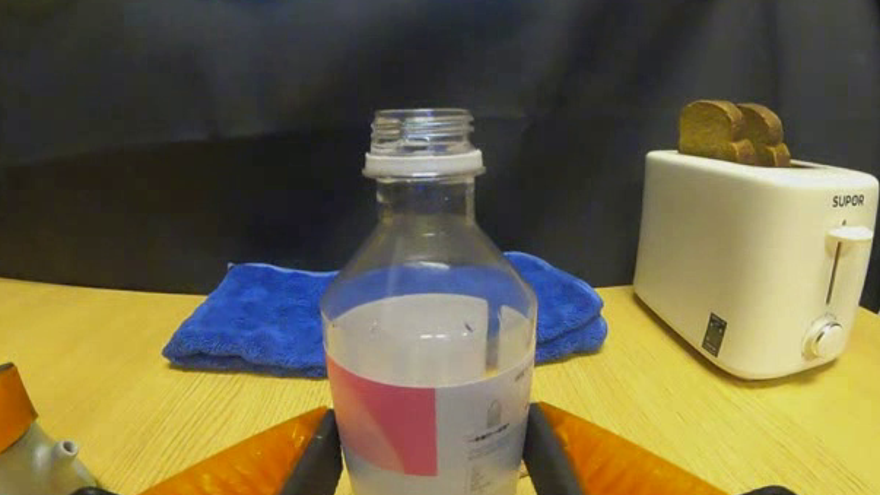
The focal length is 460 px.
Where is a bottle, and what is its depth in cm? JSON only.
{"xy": [431, 305], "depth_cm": 10.5}
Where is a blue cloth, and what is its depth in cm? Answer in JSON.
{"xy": [248, 330], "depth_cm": 32.3}
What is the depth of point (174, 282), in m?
0.45
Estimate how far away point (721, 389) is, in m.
0.26
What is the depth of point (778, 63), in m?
0.46
